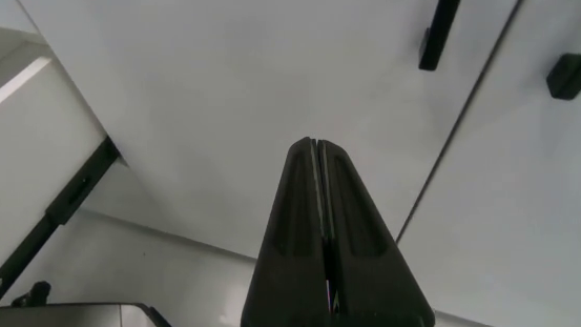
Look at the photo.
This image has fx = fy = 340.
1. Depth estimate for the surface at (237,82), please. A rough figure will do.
29 cm
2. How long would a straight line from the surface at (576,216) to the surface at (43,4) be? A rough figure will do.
48 cm
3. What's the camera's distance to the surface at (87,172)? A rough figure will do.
43 cm
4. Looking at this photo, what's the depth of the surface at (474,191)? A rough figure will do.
31 cm
